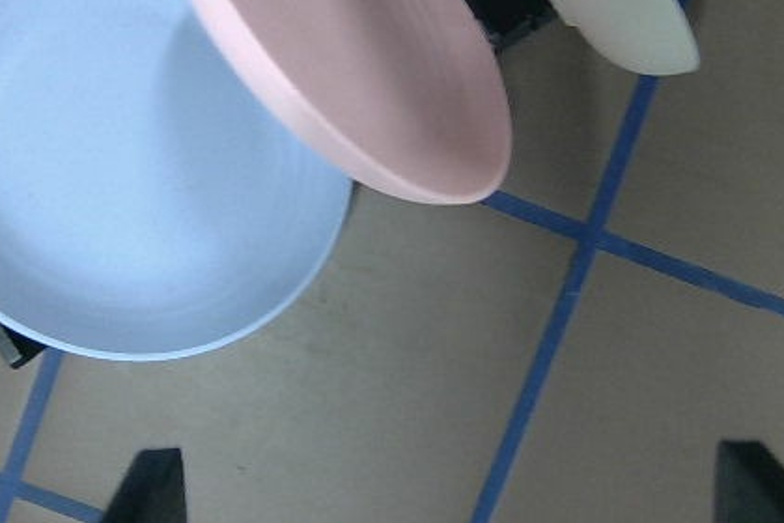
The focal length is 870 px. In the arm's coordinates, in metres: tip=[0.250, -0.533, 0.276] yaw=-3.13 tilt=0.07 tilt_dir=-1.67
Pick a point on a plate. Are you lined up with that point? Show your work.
Plate: at (86, 169)
Where the gripper would land: (401, 244)
Gap right in the picture ~ -0.152 m
Gap up in the picture ~ 0.042 m
Picture right, in the arm's axes = (cos(yaw), sin(yaw)) = (cos(-3.13), sin(-3.13)) = (-1.000, -0.012)
Picture up, in the arm's axes = (-sin(yaw), cos(yaw)) = (0.012, -1.000)
Move = gap right * picture right + gap up * picture up = -0.152 * (-1.000, -0.012) + 0.042 * (0.012, -1.000) = (0.153, -0.040) m
New position = tip + move = (0.250, -0.533) + (0.153, -0.040) = (0.403, -0.573) m
Length of the move = sqrt(0.153**2 + (-0.040)**2) = 0.158 m
Lined up (within 0.02 m)? 0.158 >= 0.02, so no
